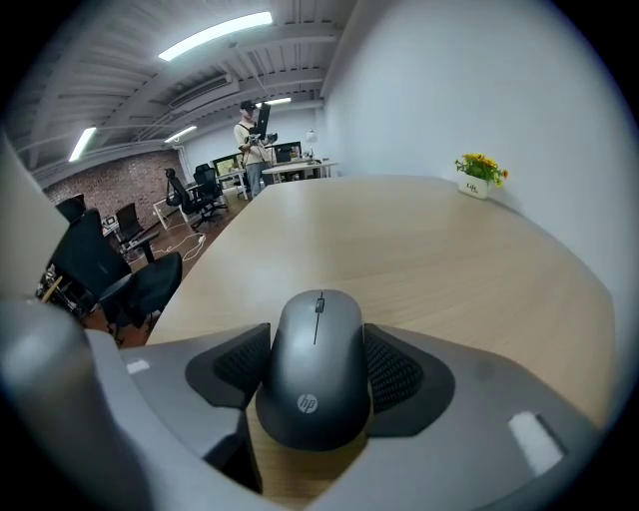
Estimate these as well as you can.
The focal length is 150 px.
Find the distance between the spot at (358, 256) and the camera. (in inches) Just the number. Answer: 7.7
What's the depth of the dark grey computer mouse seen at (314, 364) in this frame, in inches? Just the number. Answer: 2.8
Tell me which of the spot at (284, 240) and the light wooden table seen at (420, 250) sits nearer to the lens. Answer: light wooden table seen at (420, 250)
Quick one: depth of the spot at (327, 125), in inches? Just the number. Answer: 133.6
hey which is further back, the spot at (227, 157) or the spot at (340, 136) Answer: spot at (227, 157)
